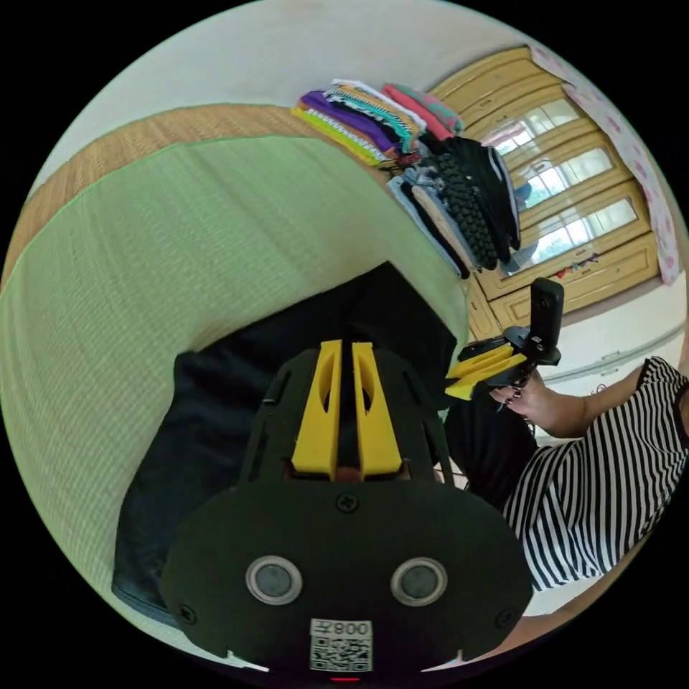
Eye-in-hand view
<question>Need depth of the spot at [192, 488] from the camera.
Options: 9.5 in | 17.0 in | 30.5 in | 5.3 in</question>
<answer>5.3 in</answer>
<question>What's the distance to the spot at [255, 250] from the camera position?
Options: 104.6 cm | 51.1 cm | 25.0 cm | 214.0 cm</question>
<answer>25.0 cm</answer>
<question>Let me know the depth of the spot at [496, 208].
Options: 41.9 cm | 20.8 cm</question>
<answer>41.9 cm</answer>
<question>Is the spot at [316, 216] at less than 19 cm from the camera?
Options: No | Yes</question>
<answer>No</answer>
